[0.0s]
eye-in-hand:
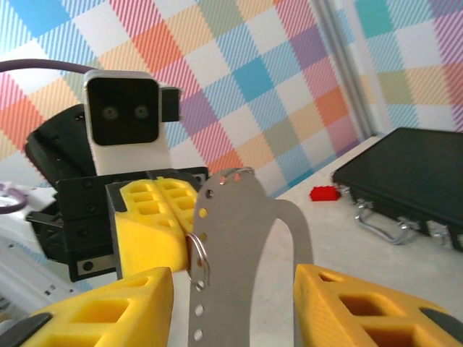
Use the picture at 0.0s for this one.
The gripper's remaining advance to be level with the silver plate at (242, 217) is 3 cm.
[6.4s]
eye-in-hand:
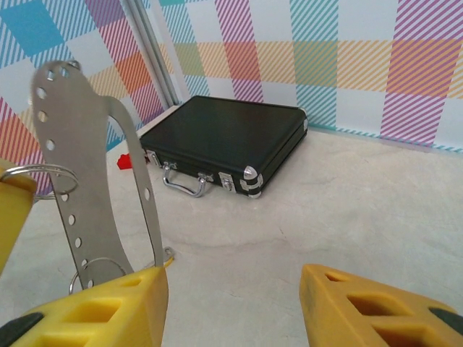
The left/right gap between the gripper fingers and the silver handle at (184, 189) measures 8 cm left.
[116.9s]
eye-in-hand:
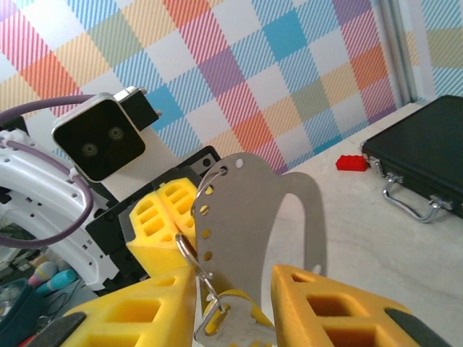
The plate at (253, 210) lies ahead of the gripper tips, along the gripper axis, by 3 cm.
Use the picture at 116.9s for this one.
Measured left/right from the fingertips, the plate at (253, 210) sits 1 cm right.
